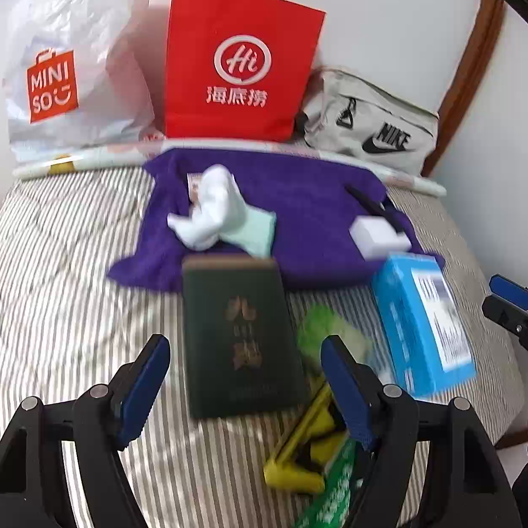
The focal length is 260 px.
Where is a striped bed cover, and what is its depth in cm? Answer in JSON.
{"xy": [43, 325], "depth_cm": 19.6}
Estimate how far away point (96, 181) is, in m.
0.32
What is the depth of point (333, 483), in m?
0.15
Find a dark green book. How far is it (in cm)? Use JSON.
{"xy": [244, 360], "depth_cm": 15.9}
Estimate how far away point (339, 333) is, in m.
0.22
